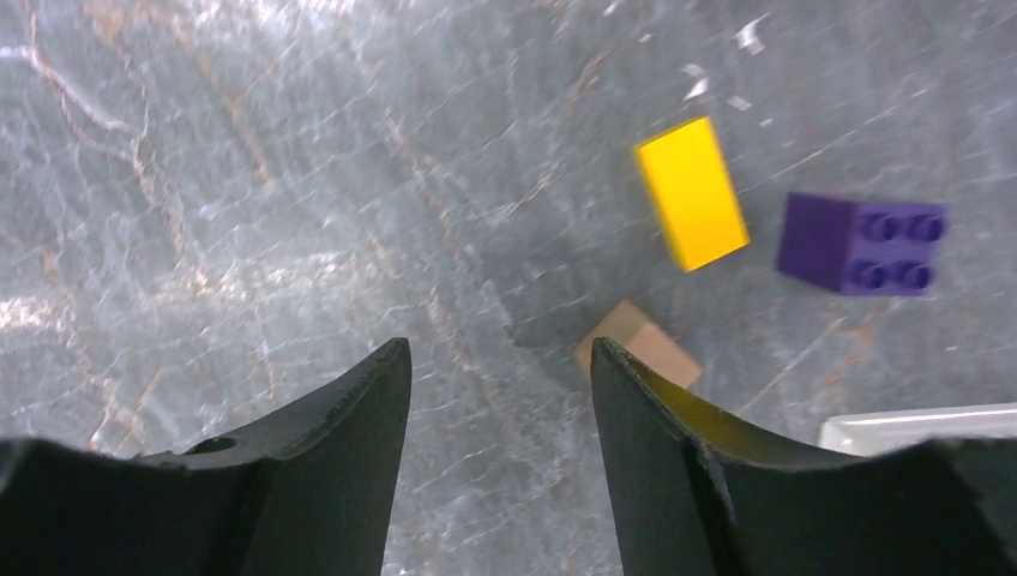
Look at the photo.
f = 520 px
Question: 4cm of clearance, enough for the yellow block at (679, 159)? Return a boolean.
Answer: True

